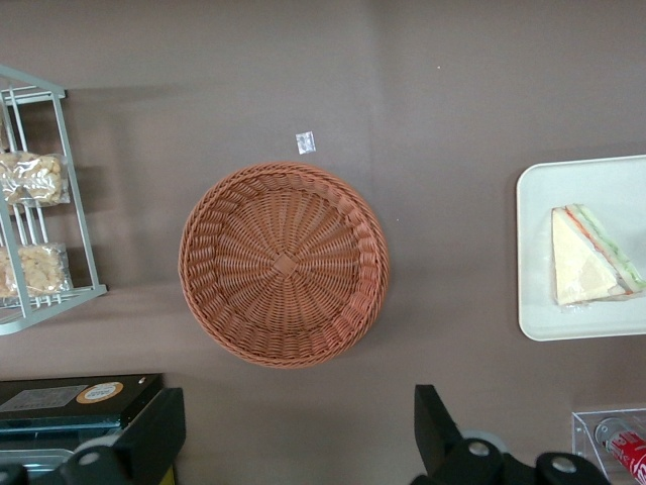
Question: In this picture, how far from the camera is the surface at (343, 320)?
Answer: Close to 58.0 centimeters.

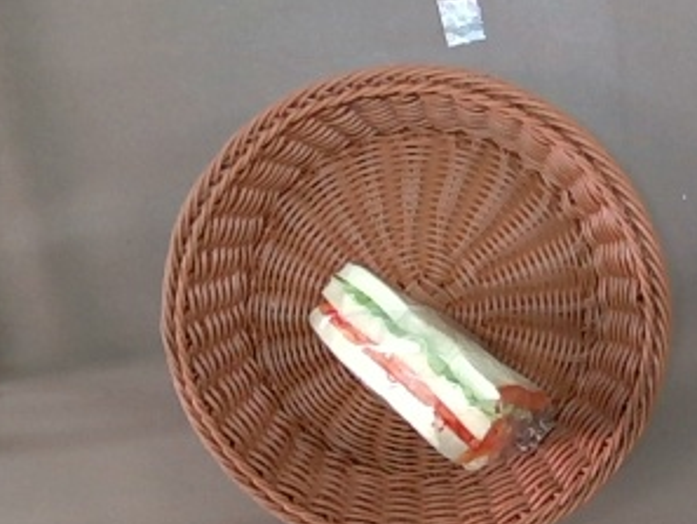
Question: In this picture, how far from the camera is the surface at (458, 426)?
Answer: Close to 47.3 centimeters.

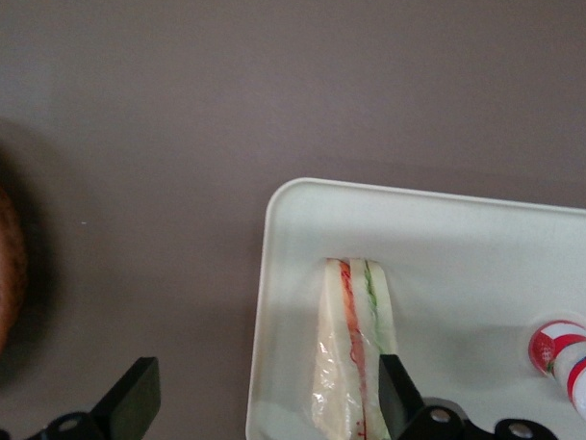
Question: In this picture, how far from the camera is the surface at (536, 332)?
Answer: Close to 30.4 centimeters.

